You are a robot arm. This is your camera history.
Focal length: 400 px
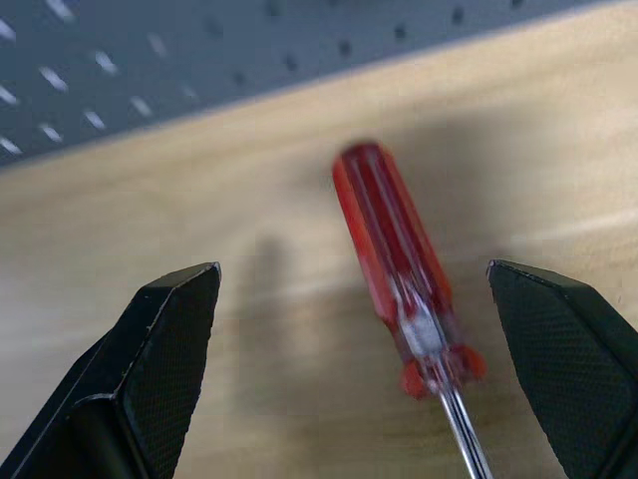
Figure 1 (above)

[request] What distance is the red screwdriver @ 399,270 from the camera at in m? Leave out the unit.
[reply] 0.12
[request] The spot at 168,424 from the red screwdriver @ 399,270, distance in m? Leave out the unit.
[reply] 0.07
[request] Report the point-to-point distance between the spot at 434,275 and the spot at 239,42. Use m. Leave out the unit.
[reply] 0.12
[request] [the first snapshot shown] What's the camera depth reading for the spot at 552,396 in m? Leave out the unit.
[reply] 0.07
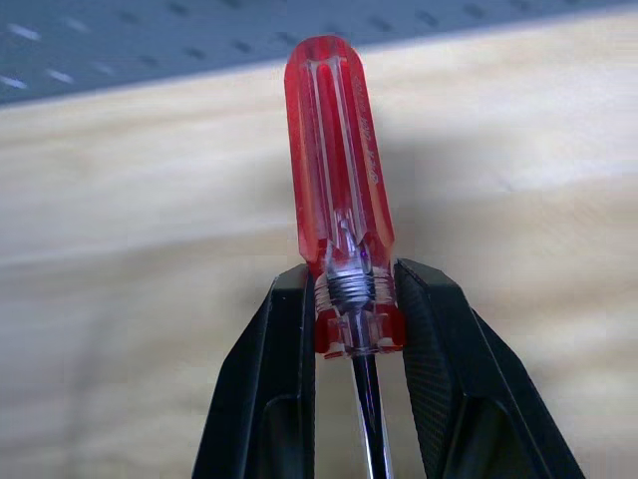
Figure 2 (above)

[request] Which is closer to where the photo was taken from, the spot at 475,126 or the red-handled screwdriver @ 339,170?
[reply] red-handled screwdriver @ 339,170
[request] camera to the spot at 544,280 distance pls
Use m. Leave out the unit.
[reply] 0.16
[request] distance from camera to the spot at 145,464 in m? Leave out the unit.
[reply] 0.14
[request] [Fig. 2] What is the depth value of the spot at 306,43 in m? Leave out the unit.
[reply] 0.11
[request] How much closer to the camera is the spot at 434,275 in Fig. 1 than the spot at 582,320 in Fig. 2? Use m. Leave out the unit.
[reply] 0.03
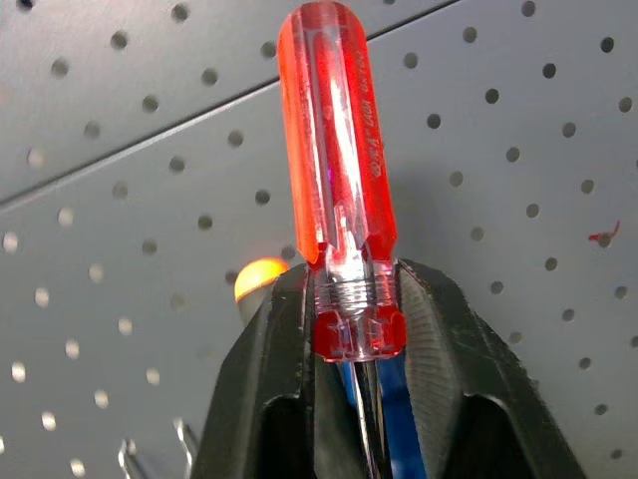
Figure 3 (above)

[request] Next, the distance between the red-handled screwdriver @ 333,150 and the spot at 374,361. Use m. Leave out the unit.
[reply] 0.05
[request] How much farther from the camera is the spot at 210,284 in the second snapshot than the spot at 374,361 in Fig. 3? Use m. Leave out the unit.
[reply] 0.08
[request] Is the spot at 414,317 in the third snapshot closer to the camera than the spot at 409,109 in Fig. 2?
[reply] Yes.
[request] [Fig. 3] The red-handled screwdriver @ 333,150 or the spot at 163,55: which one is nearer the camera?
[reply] red-handled screwdriver @ 333,150
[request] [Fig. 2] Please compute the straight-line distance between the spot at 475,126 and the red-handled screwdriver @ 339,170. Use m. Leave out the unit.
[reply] 0.13
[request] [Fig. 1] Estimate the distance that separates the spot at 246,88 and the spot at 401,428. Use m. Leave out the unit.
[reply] 0.15
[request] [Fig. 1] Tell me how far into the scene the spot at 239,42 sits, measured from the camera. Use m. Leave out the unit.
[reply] 0.16
